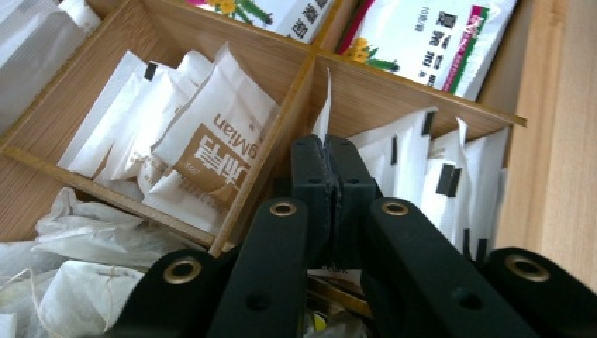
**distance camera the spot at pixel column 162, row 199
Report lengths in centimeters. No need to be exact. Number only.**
10

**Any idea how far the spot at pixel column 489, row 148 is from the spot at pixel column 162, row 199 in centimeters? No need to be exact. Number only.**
11

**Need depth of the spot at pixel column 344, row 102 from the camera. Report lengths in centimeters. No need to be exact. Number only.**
12

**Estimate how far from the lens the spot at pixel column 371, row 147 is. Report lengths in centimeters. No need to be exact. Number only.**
12

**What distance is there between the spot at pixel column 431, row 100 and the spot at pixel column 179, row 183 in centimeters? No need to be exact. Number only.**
9

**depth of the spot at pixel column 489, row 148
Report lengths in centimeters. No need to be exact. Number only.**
10

